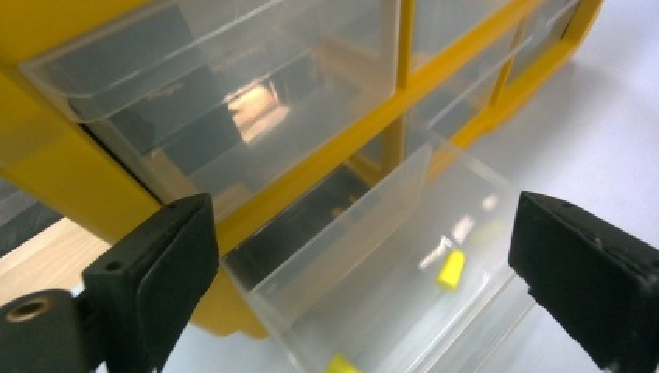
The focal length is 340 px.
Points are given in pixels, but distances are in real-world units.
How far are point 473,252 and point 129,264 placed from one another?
229 mm

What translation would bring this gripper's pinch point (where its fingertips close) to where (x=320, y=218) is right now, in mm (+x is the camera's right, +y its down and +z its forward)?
(-16, 16, 135)

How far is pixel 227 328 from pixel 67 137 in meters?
0.13

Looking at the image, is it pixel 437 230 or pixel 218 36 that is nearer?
pixel 218 36

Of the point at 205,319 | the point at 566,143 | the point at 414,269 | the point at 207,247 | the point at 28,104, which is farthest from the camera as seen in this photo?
the point at 566,143

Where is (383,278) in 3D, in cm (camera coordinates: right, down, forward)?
(3.7, 6.4, 23.5)

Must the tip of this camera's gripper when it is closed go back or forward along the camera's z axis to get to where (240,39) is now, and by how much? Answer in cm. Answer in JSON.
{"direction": "back", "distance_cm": 2.4}

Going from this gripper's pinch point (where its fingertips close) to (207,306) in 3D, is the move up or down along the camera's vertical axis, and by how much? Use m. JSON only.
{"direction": "down", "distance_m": 0.043}

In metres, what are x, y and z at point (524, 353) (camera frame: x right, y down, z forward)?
(0.118, 0.101, 0.202)

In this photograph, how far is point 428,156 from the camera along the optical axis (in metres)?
0.18

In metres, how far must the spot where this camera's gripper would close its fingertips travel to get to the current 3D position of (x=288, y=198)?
0.05

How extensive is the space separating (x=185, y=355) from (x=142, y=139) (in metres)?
0.18

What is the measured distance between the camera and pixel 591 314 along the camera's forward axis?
68 mm

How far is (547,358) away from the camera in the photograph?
200 millimetres

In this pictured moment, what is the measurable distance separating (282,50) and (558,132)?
0.28 m

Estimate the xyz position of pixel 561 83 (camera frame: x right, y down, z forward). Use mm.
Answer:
(222, -99, 320)

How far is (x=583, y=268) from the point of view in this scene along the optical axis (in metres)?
0.07

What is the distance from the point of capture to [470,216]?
254 mm

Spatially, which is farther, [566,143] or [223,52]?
[566,143]

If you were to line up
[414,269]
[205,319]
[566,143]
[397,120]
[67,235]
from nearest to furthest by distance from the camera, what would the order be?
[205,319]
[397,120]
[414,269]
[566,143]
[67,235]

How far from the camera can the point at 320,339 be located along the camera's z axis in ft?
0.71

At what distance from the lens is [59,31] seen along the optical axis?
62 millimetres

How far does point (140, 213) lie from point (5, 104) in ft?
0.12

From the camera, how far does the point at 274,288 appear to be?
151 millimetres

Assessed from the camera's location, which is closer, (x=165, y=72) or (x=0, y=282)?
(x=165, y=72)

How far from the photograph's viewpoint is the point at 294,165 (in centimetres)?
14.9

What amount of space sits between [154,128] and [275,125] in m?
0.04
